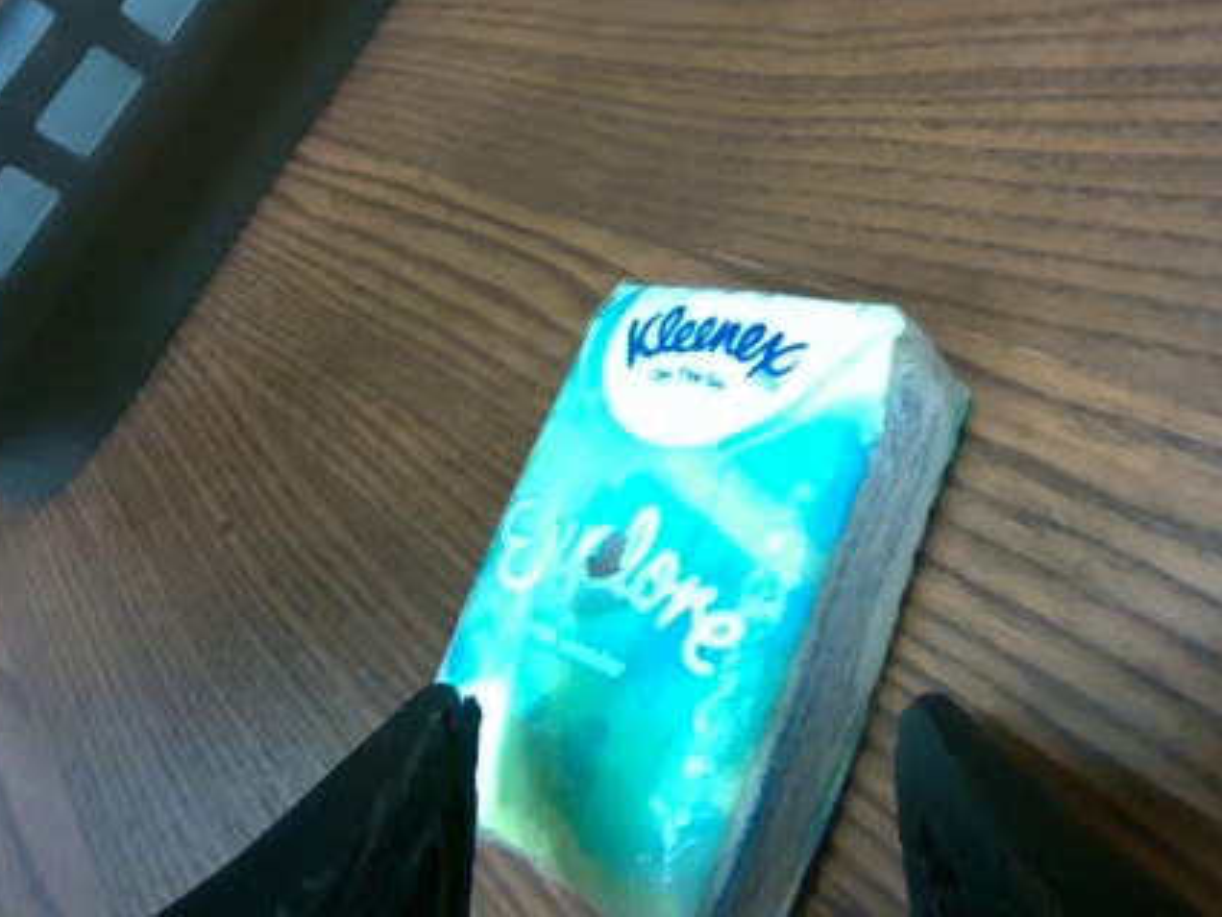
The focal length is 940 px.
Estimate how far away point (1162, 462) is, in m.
0.112
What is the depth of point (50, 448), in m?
0.258
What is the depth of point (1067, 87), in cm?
14.3
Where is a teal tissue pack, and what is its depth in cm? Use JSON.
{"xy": [675, 627], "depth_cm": 10.4}
